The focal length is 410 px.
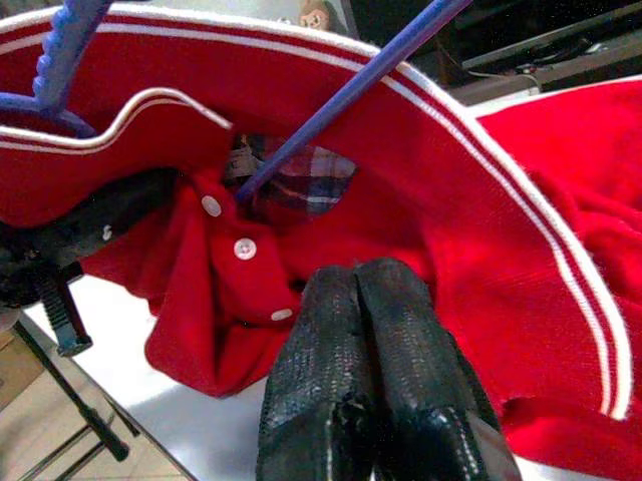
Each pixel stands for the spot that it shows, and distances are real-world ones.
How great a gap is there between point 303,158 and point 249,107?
1.40 inches

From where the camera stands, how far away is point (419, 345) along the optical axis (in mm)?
63

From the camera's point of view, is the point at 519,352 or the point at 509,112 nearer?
the point at 519,352

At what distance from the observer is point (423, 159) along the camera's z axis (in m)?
0.15

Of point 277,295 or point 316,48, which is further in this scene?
point 277,295

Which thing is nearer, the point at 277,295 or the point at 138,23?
the point at 138,23

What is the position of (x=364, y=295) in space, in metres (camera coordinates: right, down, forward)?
(0.008, 0.011, 0.080)

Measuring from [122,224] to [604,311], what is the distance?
0.19m

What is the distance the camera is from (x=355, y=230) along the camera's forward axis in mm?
201

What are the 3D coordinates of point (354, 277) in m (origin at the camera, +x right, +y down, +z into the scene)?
(0.007, 0.008, 0.087)

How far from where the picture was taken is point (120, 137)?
14.8 centimetres

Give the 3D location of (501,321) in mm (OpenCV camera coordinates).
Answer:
(69, 32, 155)

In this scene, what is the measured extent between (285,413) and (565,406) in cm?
13.9

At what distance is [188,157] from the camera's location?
0.18 metres

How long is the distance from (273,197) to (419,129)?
85 mm

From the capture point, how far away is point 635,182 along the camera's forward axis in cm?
22.3

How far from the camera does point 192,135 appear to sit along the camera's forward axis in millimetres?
165

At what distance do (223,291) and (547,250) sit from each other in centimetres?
15.3

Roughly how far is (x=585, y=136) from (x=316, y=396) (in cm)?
25.2

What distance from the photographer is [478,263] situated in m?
0.15

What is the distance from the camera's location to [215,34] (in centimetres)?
13.3
